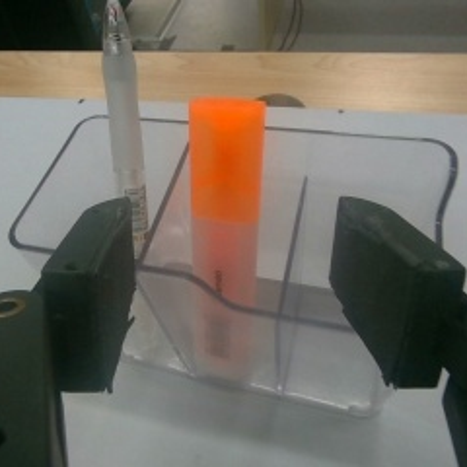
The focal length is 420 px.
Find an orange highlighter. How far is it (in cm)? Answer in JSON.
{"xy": [226, 119], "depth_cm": 12.9}
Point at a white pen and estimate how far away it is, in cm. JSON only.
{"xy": [119, 61], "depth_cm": 13.7}
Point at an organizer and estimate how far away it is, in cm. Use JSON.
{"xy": [302, 362], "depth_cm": 14.6}
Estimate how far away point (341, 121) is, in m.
0.286
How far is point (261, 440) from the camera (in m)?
0.179
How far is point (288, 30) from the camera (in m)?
1.491
